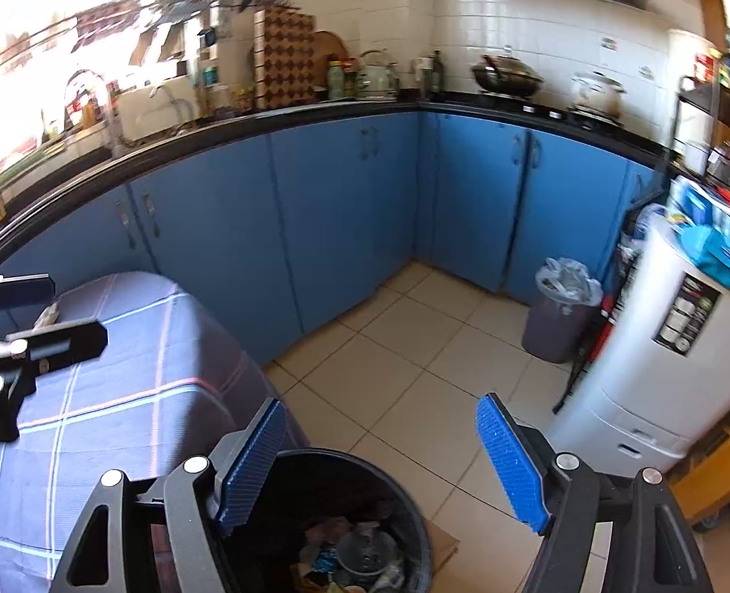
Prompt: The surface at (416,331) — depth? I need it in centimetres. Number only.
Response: 121

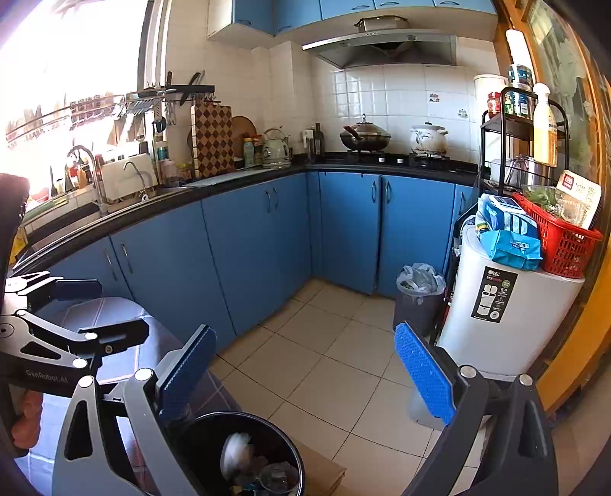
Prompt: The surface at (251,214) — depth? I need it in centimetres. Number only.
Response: 103

